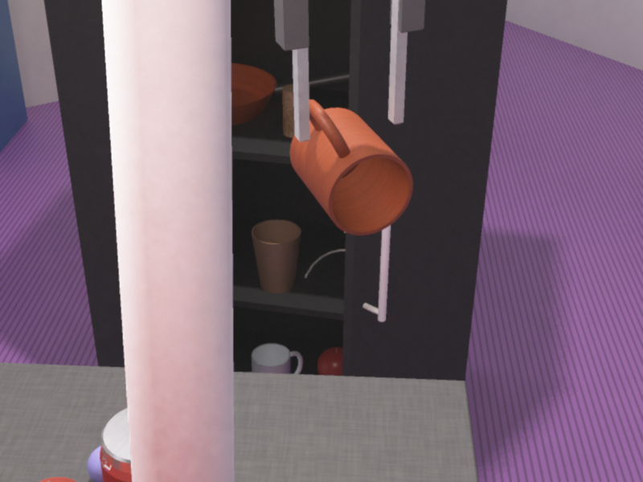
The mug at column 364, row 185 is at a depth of 76 centimeters.
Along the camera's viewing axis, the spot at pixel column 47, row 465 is 90 centimeters out.
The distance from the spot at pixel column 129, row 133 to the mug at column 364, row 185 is 47 centimeters.
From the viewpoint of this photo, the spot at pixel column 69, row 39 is 144 centimeters away.
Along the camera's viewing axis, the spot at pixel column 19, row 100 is 310 centimeters out.
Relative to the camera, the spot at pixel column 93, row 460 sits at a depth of 85 centimeters.
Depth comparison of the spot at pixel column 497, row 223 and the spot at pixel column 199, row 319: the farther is the spot at pixel column 497, row 223.
